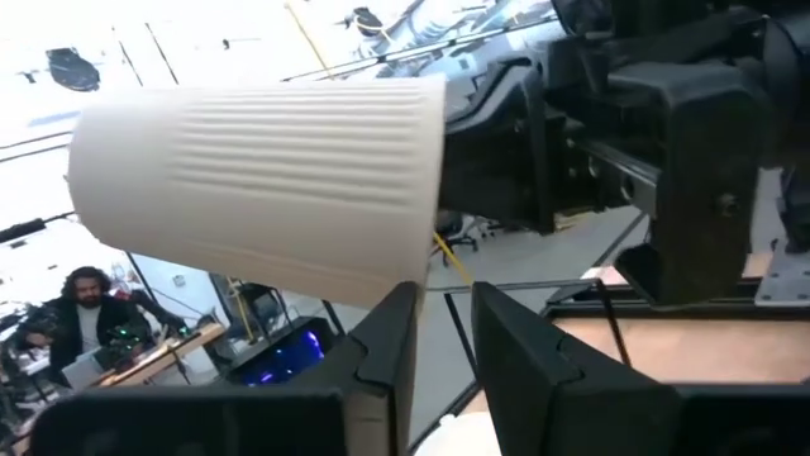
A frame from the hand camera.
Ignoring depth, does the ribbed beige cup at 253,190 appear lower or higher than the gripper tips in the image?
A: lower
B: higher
B
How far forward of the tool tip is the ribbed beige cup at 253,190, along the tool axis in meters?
0.016 metres
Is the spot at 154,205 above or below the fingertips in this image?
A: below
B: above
B
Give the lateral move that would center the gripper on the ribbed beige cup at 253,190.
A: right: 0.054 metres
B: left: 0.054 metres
B
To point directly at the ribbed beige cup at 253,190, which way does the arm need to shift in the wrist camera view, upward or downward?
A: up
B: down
A
